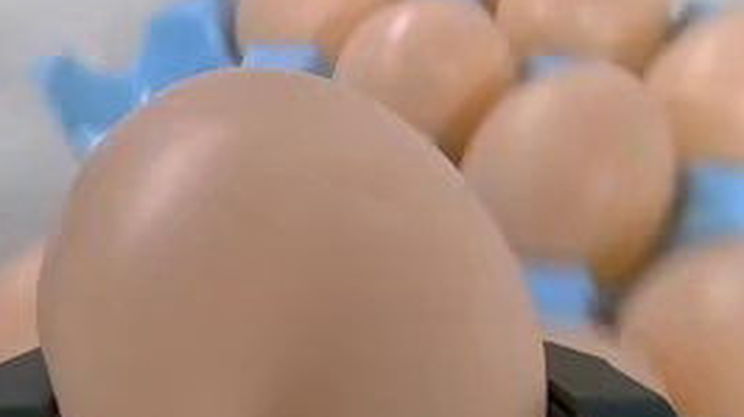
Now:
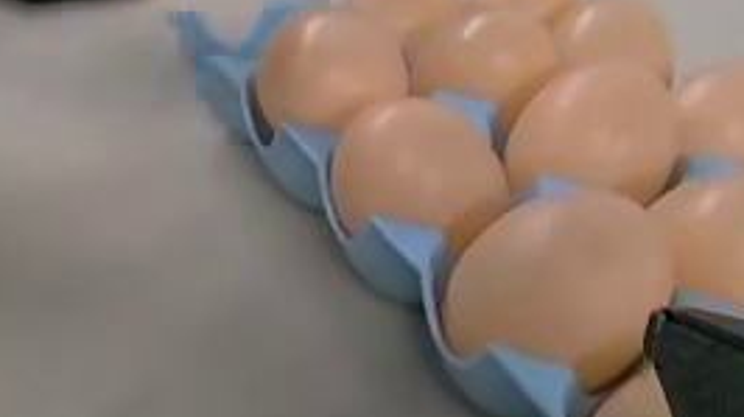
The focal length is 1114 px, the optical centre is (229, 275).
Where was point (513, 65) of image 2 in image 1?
[452, 76]
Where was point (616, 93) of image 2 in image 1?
[586, 112]
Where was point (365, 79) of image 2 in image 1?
hidden
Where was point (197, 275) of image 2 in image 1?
out of view
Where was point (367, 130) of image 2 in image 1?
hidden
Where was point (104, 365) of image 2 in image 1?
out of view
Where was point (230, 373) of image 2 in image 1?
out of view
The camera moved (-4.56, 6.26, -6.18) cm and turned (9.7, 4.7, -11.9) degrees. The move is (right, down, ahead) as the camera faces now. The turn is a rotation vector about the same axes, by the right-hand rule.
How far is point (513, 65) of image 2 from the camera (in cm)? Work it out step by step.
In image 1: (452, 76)
Lens distortion: small
Corrected for the turn = (452, 76) rotated by (-9.7, -4.7, 11.9) degrees = (372, 306)
Parallax in y = 306 - 65 = 241 px
Pixels from centre = 306 - 275 = 31 px
Depth = (focal length * move down - pixels from centre * move ahead) / parallax = (1114 * 6.26 - 31 * (-6.18)) / 241 = (6973.64 - (-191.58)) / 241 = 7165.22 / 241 = 29.7 cm
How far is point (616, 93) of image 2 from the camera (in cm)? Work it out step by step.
In image 1: (586, 112)
Lens distortion: small
Corrected for the turn = (586, 112) rotated by (-9.7, -4.7, 11.9) degrees = (492, 368)
Parallax in y = 368 - 93 = 275 px
Pixels from centre = 368 - 275 = 93 px
Depth = (focal length * move down - pixels from centre * move ahead) / parallax = (1114 * 6.26 - 93 * (-6.18)) / 275 = (6973.64 - (-574.74)) / 275 = 7548.38 / 275 = 27.4 cm
